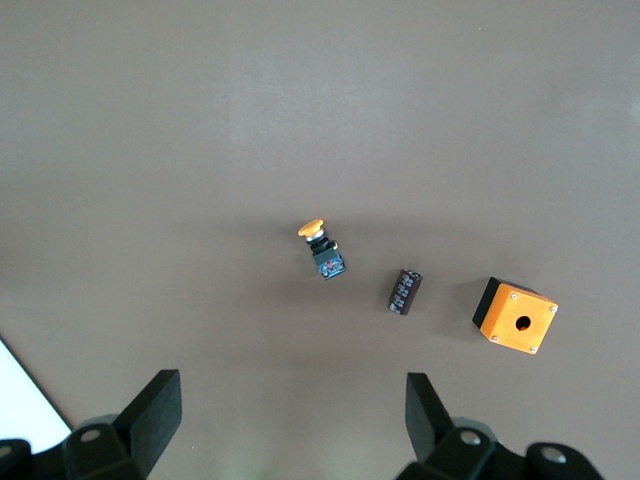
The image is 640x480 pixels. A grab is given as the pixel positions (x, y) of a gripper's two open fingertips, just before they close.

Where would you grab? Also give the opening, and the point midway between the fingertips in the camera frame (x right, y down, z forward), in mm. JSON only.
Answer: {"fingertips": [[306, 256], [342, 237]], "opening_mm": 58, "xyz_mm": [3, 8, 556]}

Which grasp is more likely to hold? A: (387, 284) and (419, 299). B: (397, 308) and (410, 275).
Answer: A

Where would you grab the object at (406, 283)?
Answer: [[388, 285], [418, 296]]

